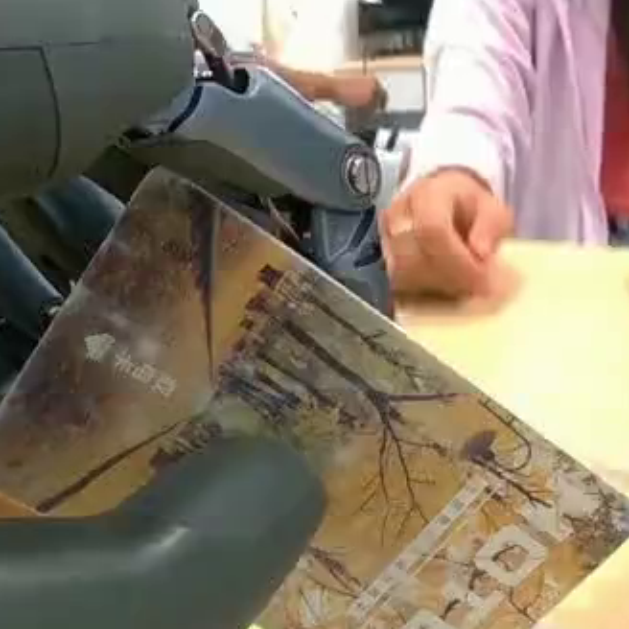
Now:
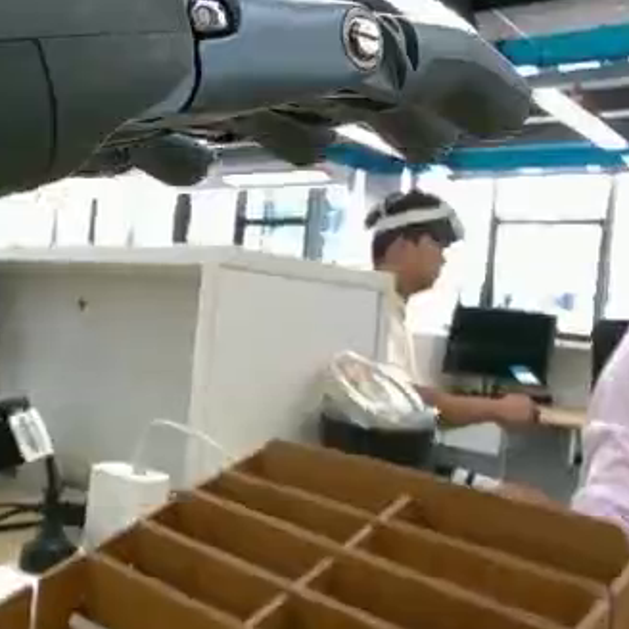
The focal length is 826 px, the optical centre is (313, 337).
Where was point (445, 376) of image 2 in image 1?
[362, 40]
